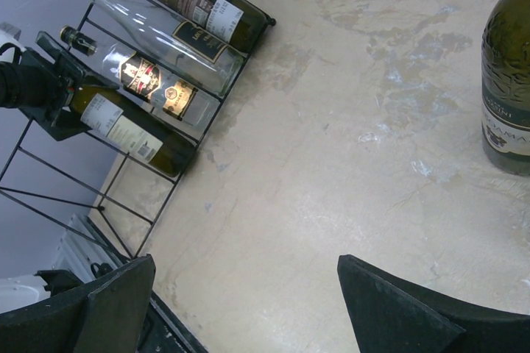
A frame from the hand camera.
Q: Let me know the depth of the dark bottle at pixel (x=111, y=114).
[1] 27.4 centimeters
[2] 50.6 centimeters
A: 2
Q: Should the jaws be shifted right to match up with the dark bottle at pixel (x=111, y=114)?
[1] No
[2] Yes
A: 1
